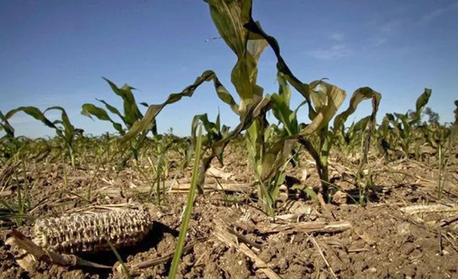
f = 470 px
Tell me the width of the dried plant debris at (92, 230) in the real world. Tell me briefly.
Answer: Around 0.048 m, I'd say.
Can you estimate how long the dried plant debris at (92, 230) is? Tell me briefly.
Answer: Best guess, 0.151 m.
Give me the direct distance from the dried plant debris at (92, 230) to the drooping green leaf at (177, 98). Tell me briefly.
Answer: Looks like 0.249 m.
